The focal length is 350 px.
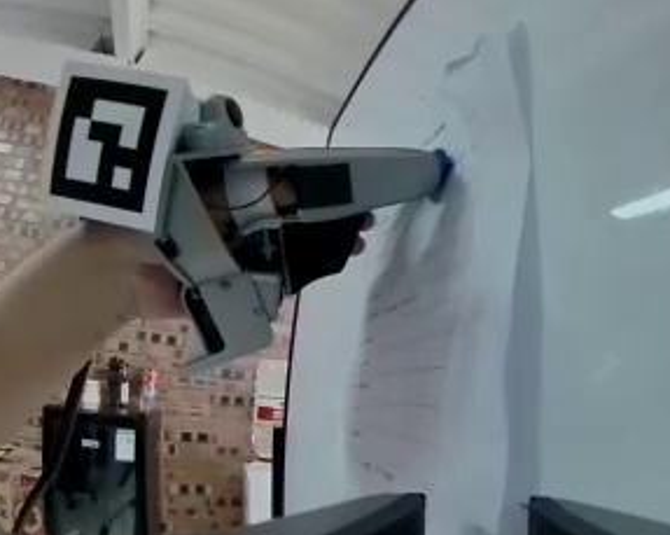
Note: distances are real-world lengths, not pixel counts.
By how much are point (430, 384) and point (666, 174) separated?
0.442 feet

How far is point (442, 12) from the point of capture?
0.30 meters

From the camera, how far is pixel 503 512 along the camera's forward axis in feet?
0.31

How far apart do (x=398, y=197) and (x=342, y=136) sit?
0.45 meters

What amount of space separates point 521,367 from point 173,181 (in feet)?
0.58

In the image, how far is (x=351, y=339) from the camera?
0.30 metres

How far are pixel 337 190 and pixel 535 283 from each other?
0.12 meters

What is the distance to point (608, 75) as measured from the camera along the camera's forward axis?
94 mm

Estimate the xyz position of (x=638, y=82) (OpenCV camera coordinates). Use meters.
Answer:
(0.090, -0.066, 0.081)

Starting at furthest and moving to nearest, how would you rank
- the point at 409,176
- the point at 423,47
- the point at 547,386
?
the point at 423,47 → the point at 409,176 → the point at 547,386

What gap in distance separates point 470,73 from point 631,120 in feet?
0.46

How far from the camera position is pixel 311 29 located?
1.72 meters

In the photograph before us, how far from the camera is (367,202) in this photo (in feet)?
0.64

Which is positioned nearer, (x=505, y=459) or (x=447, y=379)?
(x=505, y=459)

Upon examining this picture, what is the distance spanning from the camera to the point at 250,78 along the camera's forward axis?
6.760 feet

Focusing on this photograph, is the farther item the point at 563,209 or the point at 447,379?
the point at 447,379

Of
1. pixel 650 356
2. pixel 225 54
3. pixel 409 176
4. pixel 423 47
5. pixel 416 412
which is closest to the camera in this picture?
pixel 650 356

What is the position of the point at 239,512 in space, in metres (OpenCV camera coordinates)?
(-0.600, 1.252, 1.703)

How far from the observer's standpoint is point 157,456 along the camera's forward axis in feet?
5.40

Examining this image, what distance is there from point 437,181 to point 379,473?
18.0 cm

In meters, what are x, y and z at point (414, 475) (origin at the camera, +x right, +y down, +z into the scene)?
(0.034, 0.105, 0.158)

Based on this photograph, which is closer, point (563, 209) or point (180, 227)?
point (563, 209)

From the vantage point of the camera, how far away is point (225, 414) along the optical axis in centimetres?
182.3
